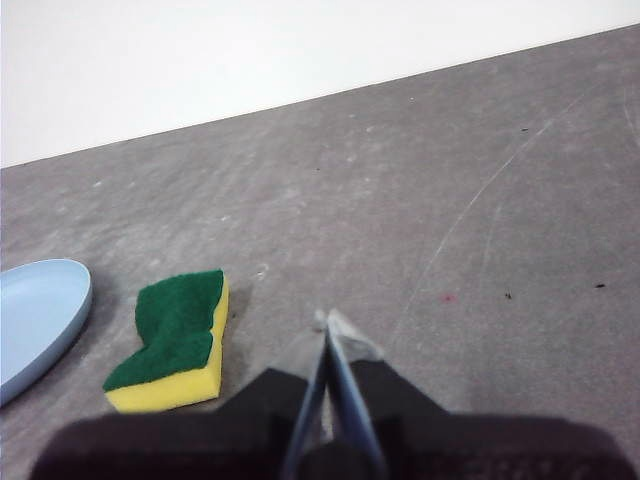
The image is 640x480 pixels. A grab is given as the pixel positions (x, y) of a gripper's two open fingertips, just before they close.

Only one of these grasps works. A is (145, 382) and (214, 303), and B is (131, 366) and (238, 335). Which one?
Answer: B

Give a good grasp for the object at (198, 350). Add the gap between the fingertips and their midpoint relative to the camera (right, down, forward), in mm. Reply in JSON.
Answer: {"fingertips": [[135, 348], [231, 330]], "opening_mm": 75, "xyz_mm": [-104, 73, 324]}

